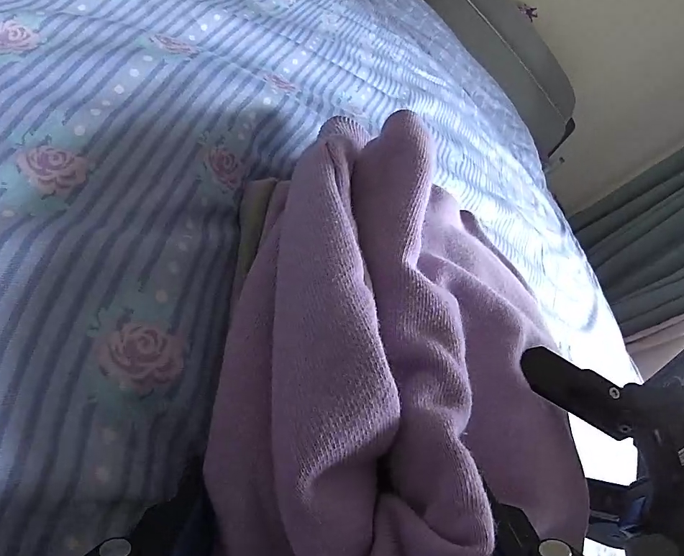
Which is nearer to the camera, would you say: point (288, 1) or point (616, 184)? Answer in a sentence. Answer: Point (288, 1) sits closer.
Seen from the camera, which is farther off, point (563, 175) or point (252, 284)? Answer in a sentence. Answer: It's point (563, 175).
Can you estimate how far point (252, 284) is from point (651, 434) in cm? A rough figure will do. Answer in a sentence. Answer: My estimate is 16 centimeters.
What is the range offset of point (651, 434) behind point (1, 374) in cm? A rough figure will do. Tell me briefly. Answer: By about 6 centimeters.
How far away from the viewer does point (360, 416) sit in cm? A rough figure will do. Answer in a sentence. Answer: I'd estimate 8 centimeters.
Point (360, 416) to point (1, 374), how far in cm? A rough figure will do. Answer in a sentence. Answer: It's about 8 centimeters.
